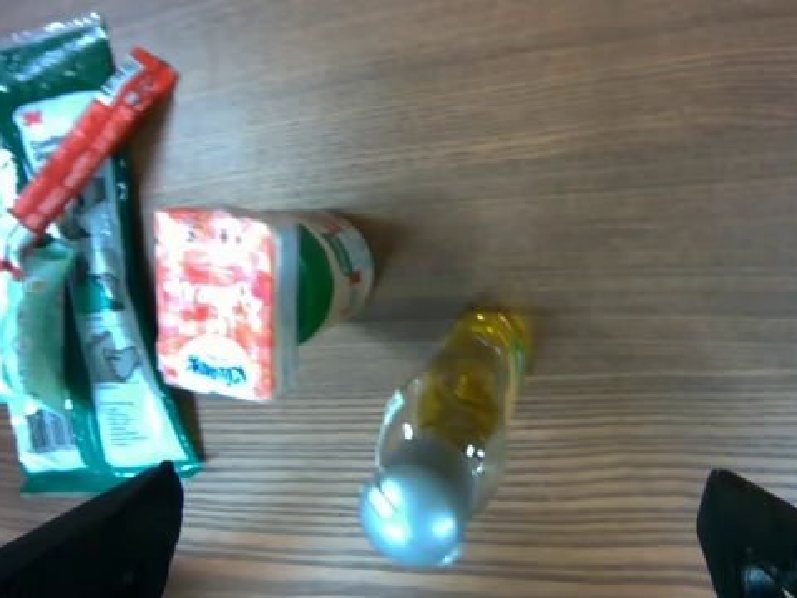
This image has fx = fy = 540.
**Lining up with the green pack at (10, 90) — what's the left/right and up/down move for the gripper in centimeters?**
left 27.2 centimetres, up 5.1 centimetres

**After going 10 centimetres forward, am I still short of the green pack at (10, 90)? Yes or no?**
yes

